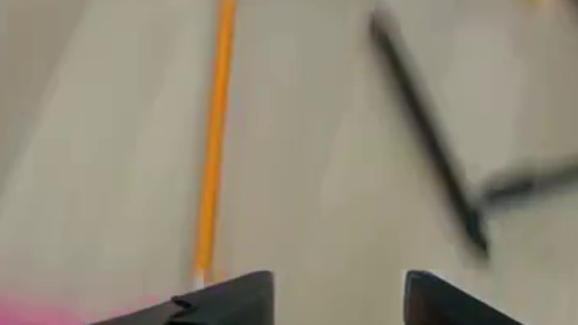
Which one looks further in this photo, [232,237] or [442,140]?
[442,140]

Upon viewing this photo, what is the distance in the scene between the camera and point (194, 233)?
0.248 m

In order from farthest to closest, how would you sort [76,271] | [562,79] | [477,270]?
[562,79]
[477,270]
[76,271]

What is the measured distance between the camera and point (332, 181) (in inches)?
10.57

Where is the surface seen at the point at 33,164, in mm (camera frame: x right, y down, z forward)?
(-119, 1, 245)

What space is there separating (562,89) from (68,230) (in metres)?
0.277

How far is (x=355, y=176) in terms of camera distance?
0.891ft

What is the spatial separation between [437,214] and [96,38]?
0.641ft

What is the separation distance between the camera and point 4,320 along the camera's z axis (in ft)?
0.725

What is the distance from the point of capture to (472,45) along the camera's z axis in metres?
0.310

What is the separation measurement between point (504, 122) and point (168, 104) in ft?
0.597

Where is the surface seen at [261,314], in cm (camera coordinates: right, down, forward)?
(-0.4, 2.3, 8.0)

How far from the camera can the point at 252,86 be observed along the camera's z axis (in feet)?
0.910

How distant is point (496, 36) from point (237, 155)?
0.552 feet

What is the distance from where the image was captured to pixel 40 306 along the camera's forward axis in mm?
225

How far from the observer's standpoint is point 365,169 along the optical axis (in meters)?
0.274

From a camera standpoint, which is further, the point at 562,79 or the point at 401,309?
the point at 562,79

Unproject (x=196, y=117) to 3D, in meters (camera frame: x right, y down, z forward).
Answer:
(-0.046, -0.022, 0.267)

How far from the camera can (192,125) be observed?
0.265 meters

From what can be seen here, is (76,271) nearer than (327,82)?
Yes

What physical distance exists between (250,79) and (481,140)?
0.129m

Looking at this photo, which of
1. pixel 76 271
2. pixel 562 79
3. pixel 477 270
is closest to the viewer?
pixel 76 271

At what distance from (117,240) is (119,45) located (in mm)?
100
